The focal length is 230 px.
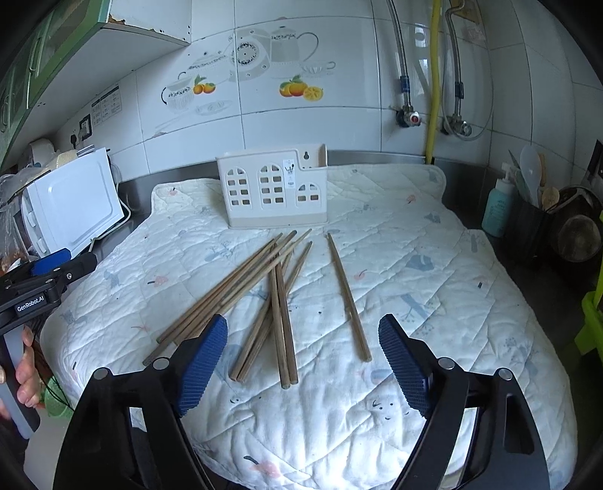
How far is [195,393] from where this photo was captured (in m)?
0.069

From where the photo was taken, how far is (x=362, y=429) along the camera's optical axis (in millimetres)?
136

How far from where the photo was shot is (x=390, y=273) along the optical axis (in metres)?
0.291

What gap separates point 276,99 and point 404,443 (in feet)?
2.031

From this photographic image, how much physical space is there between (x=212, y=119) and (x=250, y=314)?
49.9cm

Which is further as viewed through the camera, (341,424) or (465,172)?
(465,172)

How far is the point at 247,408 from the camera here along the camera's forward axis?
0.518ft

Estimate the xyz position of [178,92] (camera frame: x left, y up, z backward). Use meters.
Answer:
(0.324, 0.433, -0.435)

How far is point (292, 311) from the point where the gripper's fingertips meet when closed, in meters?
0.124

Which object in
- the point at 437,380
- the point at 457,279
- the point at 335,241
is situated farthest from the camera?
the point at 335,241

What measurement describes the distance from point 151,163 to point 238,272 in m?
0.532

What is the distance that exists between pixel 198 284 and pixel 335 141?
0.429 m

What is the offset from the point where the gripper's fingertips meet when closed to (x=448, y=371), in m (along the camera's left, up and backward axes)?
(-0.051, -0.004, 0.067)

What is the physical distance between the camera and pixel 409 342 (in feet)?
0.269

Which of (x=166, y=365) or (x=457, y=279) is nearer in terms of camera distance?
(x=166, y=365)

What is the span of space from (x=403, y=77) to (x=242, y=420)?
61.7cm

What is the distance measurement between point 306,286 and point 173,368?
224mm

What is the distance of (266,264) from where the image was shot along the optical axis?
1.061ft

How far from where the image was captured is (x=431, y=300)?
0.242m

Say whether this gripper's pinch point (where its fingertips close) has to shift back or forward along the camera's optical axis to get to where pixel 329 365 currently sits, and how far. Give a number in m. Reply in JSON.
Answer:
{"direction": "forward", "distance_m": 0.062}

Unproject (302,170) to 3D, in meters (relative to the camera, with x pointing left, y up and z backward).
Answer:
(-0.004, 0.144, -0.369)

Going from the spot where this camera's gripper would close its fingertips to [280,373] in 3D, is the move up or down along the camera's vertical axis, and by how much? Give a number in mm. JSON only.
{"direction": "down", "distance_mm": 57}

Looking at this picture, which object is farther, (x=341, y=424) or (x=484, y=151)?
(x=484, y=151)

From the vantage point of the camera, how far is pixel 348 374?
182 mm

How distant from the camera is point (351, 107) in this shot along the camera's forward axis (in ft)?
1.453

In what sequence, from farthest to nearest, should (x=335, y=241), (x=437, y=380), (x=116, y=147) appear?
(x=116, y=147)
(x=335, y=241)
(x=437, y=380)

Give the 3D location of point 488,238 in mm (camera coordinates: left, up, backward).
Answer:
(-397, 39, -369)
